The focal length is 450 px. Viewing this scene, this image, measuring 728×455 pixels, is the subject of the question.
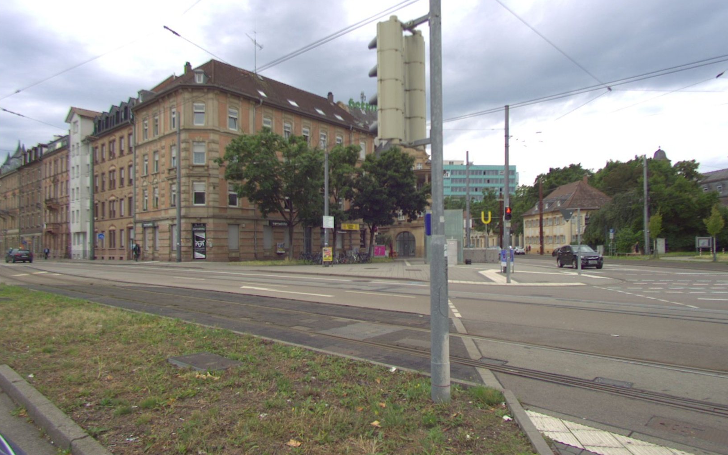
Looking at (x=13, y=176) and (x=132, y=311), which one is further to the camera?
(x=13, y=176)

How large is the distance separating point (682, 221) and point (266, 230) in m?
52.6

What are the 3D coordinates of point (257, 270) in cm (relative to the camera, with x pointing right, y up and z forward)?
(-665, -265, 2801)

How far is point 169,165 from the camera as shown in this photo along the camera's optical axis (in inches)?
1650

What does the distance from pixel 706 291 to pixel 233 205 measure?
39.5 metres

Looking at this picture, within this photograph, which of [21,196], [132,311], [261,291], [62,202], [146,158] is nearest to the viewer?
[132,311]

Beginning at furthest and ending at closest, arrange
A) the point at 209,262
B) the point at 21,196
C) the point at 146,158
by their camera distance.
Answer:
1. the point at 21,196
2. the point at 146,158
3. the point at 209,262

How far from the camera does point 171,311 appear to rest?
33.5 ft

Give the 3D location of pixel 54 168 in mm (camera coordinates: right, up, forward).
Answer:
(-44473, 8165, 64804)

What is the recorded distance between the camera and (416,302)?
1139cm

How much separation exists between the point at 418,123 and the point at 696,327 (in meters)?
6.71

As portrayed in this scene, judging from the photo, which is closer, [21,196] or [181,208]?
[181,208]

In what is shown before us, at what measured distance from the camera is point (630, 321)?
840 cm

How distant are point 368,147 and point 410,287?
42743 millimetres

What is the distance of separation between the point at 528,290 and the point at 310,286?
7792 mm

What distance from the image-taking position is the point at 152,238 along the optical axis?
4425 centimetres

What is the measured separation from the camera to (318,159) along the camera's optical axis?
34.8 metres

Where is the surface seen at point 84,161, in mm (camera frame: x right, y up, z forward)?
(-34703, 7972, 56171)

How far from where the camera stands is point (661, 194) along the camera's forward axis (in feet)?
185

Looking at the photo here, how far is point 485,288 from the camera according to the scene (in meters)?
15.5

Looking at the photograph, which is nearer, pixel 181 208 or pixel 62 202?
pixel 181 208

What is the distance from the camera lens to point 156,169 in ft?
143

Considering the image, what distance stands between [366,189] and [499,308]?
109 ft
